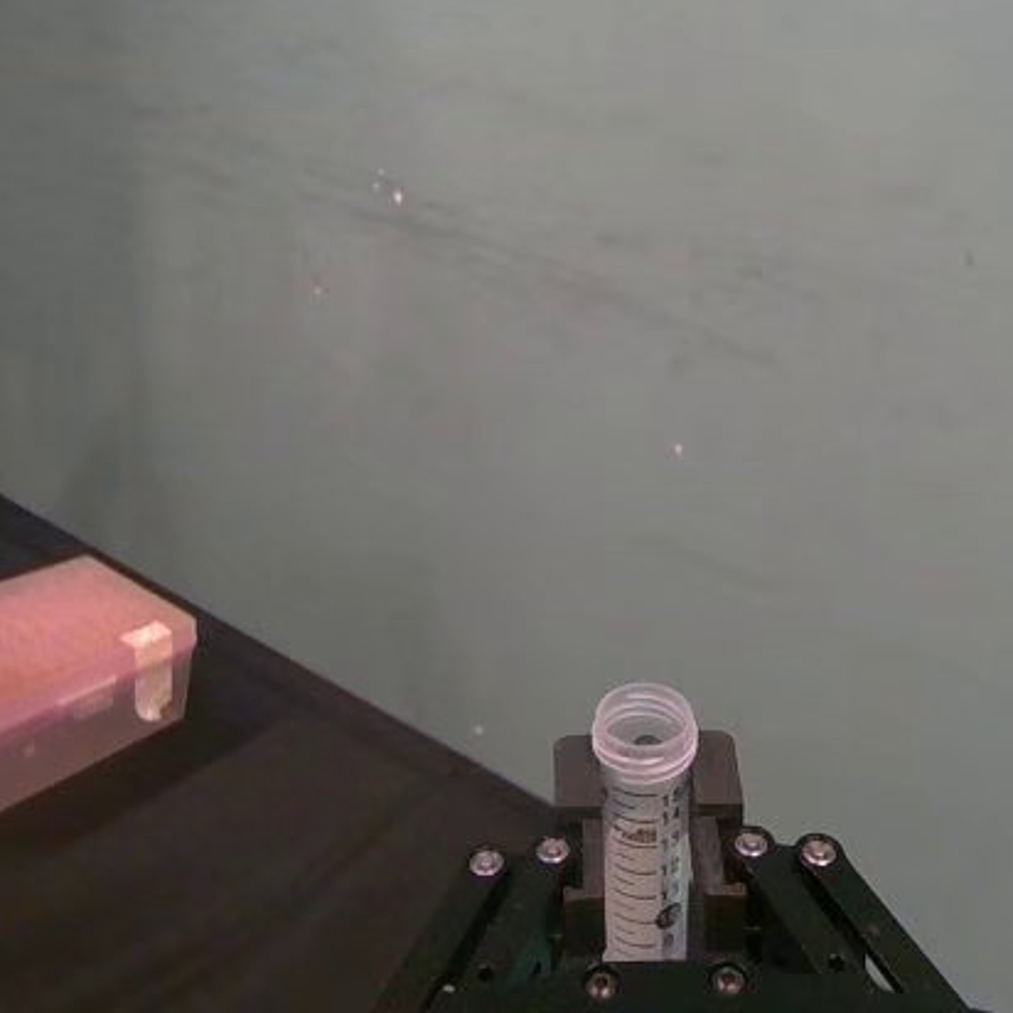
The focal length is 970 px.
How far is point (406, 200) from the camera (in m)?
0.842
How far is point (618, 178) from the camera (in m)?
0.752
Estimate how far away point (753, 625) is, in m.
0.783
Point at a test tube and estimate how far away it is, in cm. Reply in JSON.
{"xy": [645, 729], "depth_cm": 15.5}
